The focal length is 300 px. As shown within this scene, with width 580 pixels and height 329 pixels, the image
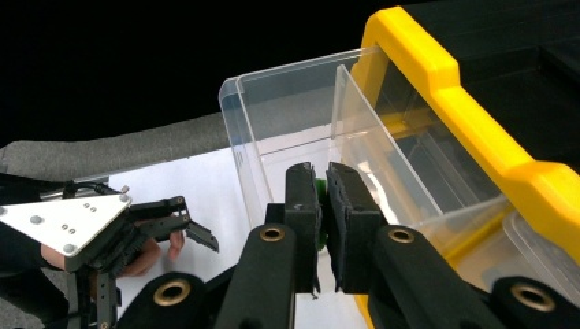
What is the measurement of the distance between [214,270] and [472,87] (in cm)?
36.3

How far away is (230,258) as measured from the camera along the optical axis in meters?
0.407

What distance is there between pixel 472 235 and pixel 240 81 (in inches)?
6.10

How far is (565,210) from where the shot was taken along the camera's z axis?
0.101 meters

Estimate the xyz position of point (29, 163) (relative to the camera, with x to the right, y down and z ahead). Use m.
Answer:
(-1.057, -0.003, 1.199)

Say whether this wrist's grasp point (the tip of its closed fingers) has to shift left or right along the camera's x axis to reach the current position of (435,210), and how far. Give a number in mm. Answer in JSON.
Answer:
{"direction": "right", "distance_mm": 55}

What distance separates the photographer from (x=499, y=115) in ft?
0.447

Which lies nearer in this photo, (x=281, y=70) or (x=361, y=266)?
(x=361, y=266)

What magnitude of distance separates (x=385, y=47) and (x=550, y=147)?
0.097 metres

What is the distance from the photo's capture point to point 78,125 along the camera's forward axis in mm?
1120

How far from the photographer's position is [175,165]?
491 mm

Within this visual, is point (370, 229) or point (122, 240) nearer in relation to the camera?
point (370, 229)

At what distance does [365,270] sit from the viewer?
77 mm

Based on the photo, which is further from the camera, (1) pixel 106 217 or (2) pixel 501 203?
(1) pixel 106 217

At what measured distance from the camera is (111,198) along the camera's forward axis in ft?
0.814

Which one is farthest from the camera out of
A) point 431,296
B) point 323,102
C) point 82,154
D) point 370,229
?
point 82,154

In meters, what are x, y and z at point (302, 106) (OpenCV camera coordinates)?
(0.009, -0.040, 0.206)

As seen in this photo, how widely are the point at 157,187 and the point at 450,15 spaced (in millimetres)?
441

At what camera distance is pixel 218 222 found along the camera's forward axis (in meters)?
0.439

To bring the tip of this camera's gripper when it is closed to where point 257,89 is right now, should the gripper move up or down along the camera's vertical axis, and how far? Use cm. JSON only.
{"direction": "up", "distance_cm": 5.2}

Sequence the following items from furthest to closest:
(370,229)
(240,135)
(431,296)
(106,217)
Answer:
(106,217)
(240,135)
(370,229)
(431,296)

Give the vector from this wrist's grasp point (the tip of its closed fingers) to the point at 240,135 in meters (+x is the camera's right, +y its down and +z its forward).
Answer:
(-0.035, -0.022, 0.046)

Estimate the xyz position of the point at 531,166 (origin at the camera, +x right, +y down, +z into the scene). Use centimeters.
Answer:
(9.4, 0.1, 11.5)

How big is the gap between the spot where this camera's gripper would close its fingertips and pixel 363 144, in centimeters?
8.7

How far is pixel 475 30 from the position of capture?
0.161 metres

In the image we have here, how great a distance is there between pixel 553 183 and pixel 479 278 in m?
0.087
